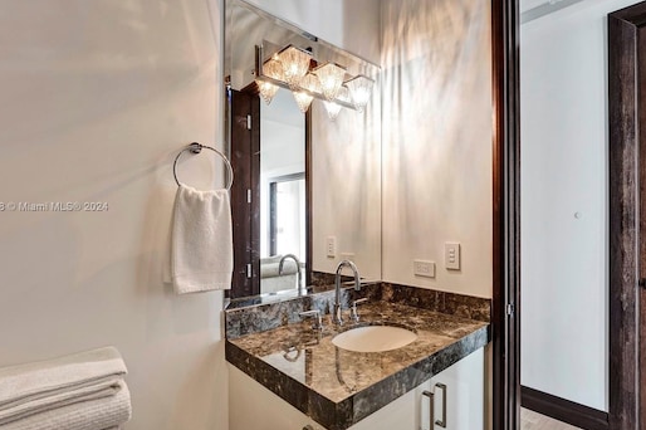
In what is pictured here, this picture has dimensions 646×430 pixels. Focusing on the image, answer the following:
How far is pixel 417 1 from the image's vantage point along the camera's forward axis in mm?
1788

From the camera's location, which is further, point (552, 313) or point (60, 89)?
point (552, 313)

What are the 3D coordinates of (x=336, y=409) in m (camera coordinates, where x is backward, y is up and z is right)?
(-0.88, -0.46, 0.03)

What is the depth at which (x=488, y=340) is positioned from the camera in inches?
57.9

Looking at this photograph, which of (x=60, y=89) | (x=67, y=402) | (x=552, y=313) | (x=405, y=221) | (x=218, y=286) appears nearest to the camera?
(x=67, y=402)

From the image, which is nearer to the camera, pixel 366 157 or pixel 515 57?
pixel 515 57

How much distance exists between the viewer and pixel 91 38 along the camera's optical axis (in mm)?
1097

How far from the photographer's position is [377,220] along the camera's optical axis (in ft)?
6.42

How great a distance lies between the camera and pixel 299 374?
1054 millimetres

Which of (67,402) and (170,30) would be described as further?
(170,30)

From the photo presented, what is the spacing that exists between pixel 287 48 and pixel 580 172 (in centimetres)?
183

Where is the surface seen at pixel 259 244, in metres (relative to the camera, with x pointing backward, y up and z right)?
(-1.49, -0.12, -0.25)

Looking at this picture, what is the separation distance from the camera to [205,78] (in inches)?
52.0

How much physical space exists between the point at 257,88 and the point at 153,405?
1155mm

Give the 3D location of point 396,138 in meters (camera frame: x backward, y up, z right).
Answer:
(-1.89, 0.40, 0.39)

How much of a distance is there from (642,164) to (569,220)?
0.47 metres

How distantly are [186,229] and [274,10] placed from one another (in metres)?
0.95

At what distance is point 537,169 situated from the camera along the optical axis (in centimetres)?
229

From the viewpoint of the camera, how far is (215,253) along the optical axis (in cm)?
126

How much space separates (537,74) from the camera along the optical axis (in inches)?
90.2

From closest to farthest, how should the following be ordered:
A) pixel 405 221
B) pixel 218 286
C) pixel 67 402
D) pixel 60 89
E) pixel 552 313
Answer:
pixel 67 402 → pixel 60 89 → pixel 218 286 → pixel 405 221 → pixel 552 313

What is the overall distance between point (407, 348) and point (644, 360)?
1.64m

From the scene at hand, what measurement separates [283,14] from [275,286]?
3.70ft
